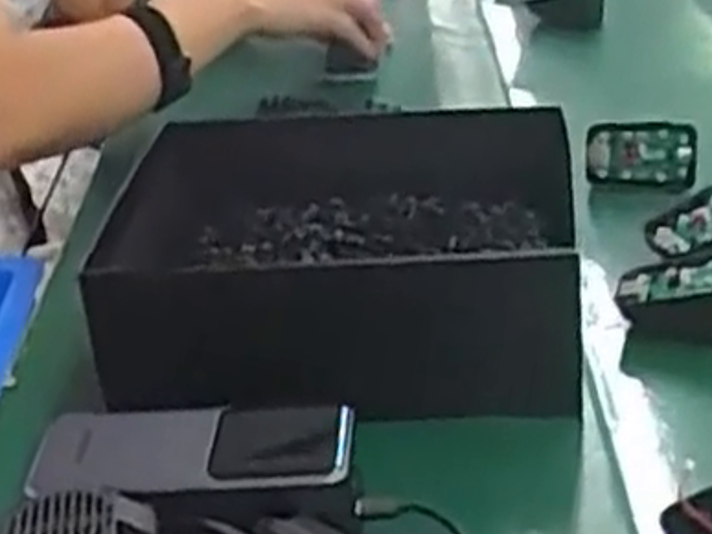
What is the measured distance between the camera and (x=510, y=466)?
23.68 inches

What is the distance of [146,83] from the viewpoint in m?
0.90

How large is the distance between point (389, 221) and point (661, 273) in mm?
150

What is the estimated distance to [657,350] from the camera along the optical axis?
0.70 metres

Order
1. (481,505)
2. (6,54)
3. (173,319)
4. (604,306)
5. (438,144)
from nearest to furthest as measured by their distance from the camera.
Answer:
(481,505), (173,319), (604,306), (438,144), (6,54)

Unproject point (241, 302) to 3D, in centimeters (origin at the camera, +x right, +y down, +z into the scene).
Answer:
(-5.3, 1.7, 63.1)

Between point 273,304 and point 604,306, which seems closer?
point 273,304

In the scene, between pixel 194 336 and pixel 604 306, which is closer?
pixel 194 336

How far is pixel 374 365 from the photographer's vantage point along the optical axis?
2.067ft

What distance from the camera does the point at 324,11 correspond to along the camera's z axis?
1009mm

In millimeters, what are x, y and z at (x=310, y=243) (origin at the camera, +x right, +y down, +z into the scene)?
(-26, -13, 748)

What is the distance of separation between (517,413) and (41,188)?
611 millimetres

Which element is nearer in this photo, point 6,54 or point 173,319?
point 173,319

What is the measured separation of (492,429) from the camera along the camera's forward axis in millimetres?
622

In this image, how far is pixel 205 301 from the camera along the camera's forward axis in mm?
631

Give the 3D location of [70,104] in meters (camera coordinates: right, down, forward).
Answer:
(-0.193, -0.110, 0.905)

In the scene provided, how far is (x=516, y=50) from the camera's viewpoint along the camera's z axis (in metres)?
1.23

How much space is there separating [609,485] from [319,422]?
0.13m

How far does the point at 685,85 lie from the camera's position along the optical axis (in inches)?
43.42

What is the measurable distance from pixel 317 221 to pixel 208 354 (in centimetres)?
13.9

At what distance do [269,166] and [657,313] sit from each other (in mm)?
232

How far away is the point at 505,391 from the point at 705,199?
0.22m

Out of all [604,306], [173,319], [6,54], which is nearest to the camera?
[173,319]
